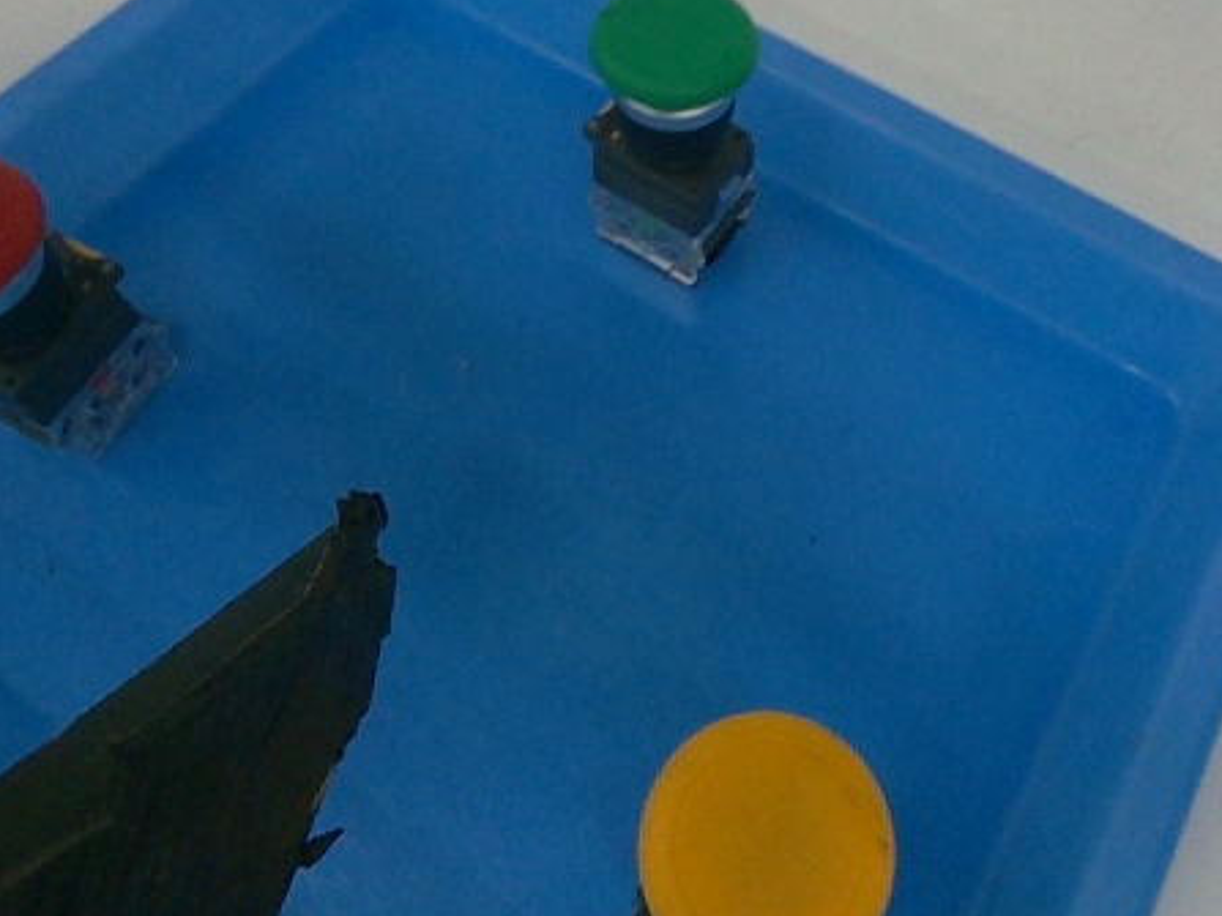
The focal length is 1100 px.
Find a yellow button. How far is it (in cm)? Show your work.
Pixel: (764, 829)
Opposite edges: (641, 825), (892, 825)
Size in pixels = 892 − 641 = 251 px
Actual size ≈ 3.6 cm
Distance = focal length × actual size / size in pixels = 1100 × 3.6 / 251 = 15.8 cm
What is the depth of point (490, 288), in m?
0.29
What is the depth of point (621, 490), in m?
0.27
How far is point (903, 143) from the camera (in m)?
0.29
